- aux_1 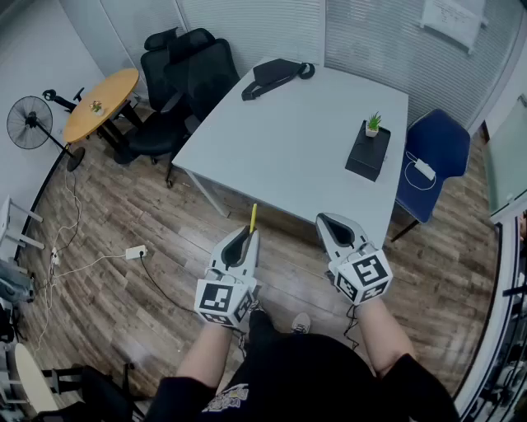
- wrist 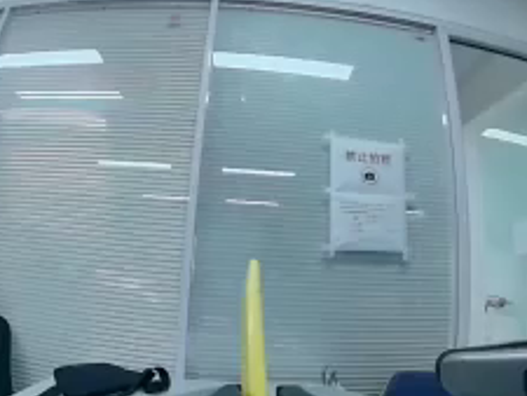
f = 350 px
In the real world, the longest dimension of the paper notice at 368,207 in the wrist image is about 0.45 metres.
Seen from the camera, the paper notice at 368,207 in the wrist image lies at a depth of 1.31 metres.
